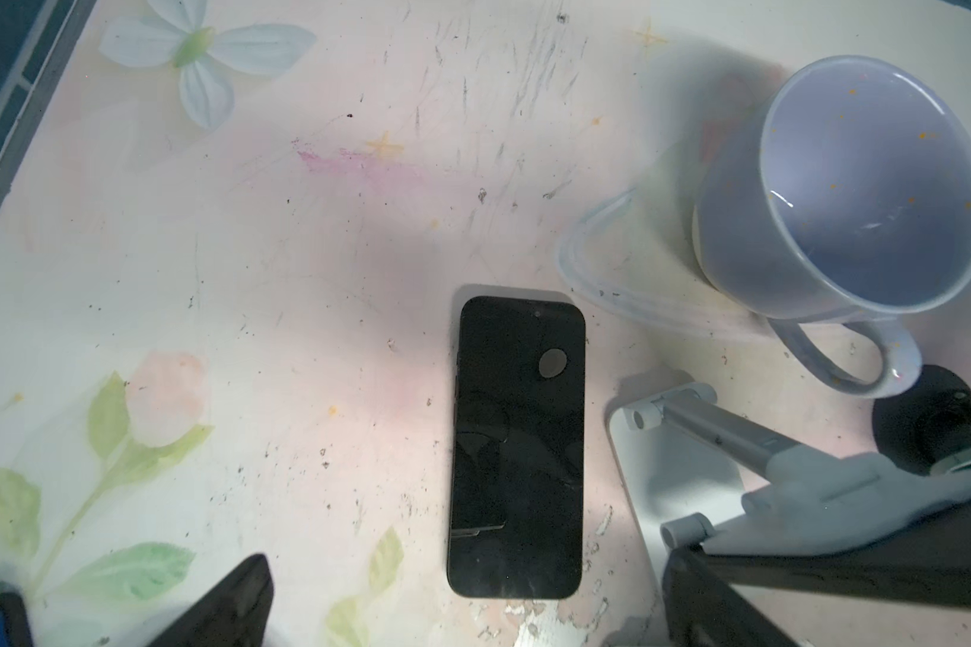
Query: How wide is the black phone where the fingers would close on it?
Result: 7 centimeters
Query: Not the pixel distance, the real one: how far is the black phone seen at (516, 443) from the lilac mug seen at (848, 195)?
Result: 23 centimeters
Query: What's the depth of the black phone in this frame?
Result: 22 centimeters
